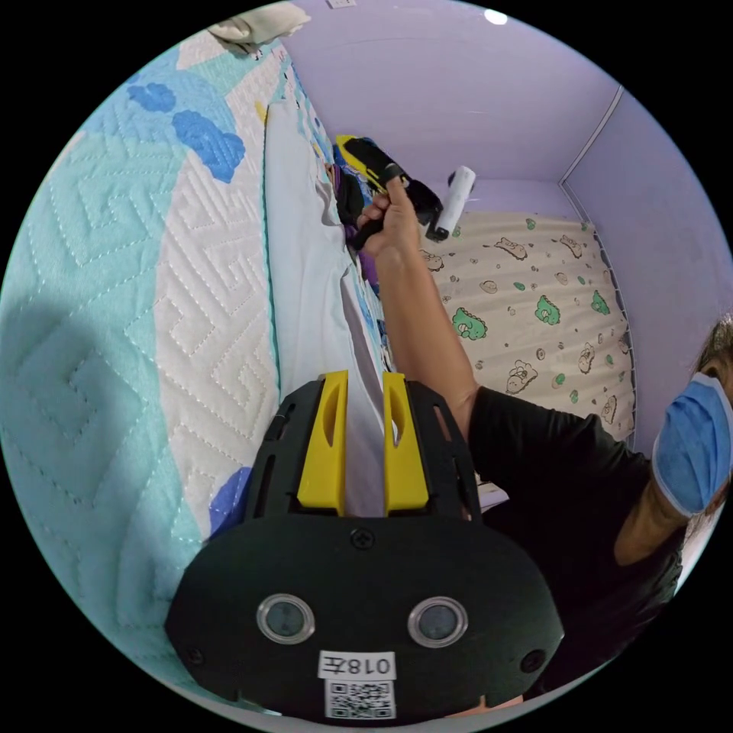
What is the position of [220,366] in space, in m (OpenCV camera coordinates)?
(-0.079, -0.004, 0.098)

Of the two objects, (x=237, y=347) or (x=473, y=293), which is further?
(x=473, y=293)

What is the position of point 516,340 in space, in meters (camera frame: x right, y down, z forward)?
(1.118, -0.243, 1.392)

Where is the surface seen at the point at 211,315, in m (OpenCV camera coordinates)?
(-0.085, -0.031, 0.095)

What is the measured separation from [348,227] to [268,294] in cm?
58.9

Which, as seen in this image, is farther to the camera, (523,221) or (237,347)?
(523,221)

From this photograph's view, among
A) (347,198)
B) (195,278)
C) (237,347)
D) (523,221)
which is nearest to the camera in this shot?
(195,278)

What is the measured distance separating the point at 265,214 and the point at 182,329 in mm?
164

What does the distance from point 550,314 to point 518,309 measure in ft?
1.071

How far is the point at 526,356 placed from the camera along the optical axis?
4.537 ft

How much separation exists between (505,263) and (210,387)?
1.939 m

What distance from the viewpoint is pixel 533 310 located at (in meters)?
1.348

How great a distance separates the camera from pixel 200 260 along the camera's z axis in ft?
0.274

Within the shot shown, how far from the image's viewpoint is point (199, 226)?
7.9 centimetres

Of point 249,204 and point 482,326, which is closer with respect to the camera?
point 249,204

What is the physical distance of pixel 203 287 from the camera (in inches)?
3.45

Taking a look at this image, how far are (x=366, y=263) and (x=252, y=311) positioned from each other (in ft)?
2.405

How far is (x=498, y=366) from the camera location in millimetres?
1436

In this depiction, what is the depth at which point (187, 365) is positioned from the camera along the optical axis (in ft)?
0.244

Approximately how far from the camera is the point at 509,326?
139.3 cm

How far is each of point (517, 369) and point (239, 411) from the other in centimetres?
177.2

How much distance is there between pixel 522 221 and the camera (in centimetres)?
131.9

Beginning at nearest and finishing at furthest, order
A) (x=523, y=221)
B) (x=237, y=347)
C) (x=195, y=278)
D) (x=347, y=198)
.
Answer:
(x=195, y=278) → (x=237, y=347) → (x=347, y=198) → (x=523, y=221)
